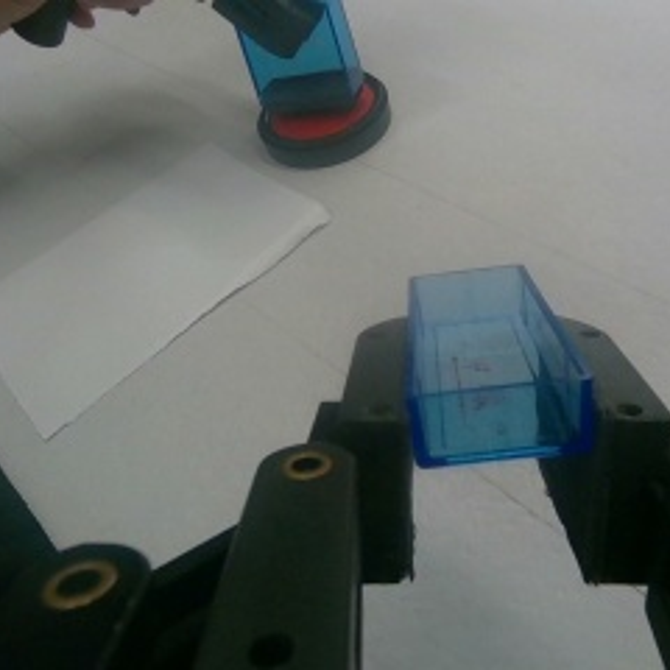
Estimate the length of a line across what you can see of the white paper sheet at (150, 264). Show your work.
Real span ~ 14.6 cm
Edges: (2, 376), (265, 179)
Apparent span = sqrt((265 - 2)**2 + (376 - 179)**2) = 329 px
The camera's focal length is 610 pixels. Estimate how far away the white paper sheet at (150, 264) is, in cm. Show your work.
Depth = focal length * real span / apparent span = 610 * 14.6 / 329 = 27.1 cm
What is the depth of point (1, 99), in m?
0.41
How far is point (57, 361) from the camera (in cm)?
25.4
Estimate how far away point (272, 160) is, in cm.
31.2
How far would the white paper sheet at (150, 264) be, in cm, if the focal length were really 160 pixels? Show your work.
Depth = focal length * real span / apparent span = 160 * 14.6 / 329 = 7.1 cm
